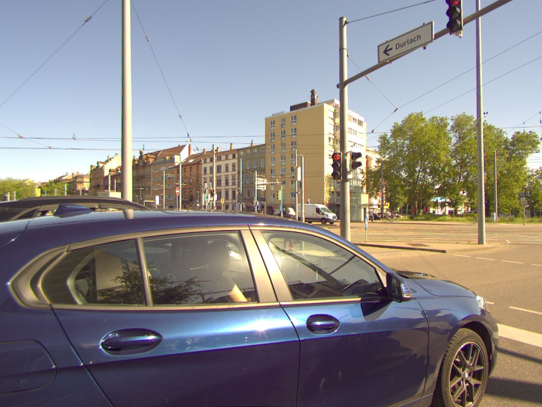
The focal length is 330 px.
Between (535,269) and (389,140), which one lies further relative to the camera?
(389,140)

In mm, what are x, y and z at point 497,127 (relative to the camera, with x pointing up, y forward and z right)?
(15714, 74858, 48634)

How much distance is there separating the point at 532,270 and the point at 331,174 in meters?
5.47

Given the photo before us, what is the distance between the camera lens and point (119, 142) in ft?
27.2

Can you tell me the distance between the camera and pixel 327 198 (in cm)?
6988

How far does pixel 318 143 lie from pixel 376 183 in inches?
544

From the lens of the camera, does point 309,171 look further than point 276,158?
No

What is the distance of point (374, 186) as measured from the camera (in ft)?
217

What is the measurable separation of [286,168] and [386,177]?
20.9m

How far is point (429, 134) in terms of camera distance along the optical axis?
192 ft

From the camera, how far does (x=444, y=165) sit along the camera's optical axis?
6308 cm

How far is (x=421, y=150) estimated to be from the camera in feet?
196

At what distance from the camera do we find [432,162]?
2396 inches

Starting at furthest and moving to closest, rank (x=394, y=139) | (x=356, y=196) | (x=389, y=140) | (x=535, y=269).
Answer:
(x=389, y=140) → (x=394, y=139) → (x=356, y=196) → (x=535, y=269)

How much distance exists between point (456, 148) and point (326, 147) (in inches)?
929

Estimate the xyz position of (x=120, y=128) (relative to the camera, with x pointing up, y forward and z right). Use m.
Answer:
(1.82, 8.26, -3.82)

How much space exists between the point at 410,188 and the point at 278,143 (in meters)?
30.2

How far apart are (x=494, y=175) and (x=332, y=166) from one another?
63.4m

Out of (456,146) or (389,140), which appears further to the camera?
(389,140)

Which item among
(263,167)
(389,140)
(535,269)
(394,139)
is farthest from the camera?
(263,167)

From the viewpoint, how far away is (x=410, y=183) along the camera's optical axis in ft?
217

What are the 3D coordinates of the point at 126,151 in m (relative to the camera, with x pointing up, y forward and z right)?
(1.28, 8.34, -3.70)

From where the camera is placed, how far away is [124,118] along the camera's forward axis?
836 centimetres
